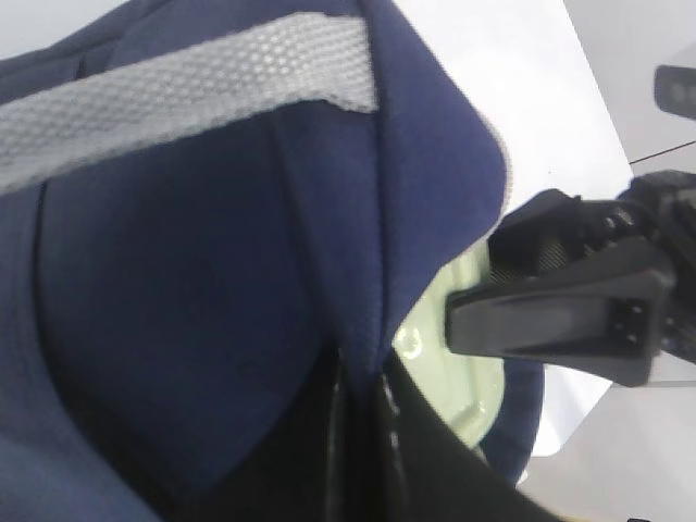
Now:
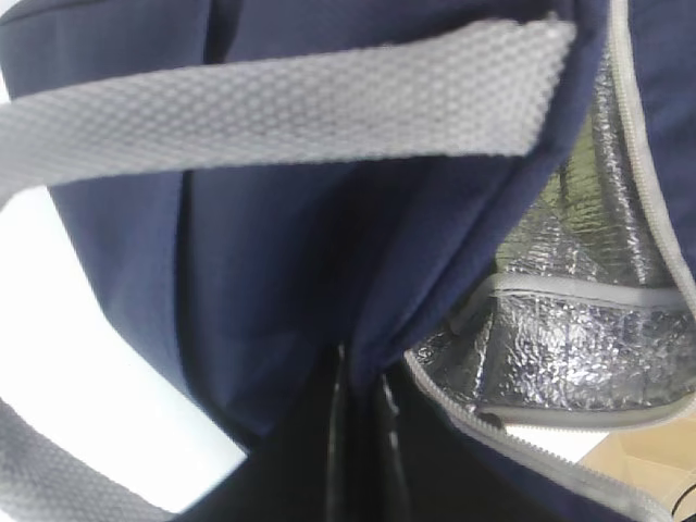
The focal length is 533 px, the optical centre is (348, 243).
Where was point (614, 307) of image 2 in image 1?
hidden
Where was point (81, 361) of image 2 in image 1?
out of view
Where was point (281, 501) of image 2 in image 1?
on the gripper
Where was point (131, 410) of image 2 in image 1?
out of view
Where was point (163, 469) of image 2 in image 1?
out of view
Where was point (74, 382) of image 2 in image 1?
out of view
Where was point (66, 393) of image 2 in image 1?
out of view
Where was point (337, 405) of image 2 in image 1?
on the gripper
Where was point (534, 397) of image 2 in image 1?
out of view
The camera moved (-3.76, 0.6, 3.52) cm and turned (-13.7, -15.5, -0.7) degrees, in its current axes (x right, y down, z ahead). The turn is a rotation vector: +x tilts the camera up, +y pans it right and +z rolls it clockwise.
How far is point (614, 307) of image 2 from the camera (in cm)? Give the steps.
In image 1: hidden, so can't triangulate
Estimated depth ≈ 23.6 cm
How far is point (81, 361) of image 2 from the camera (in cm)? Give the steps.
In image 1: out of view, so can't triangulate
Estimated depth ≈ 24.6 cm
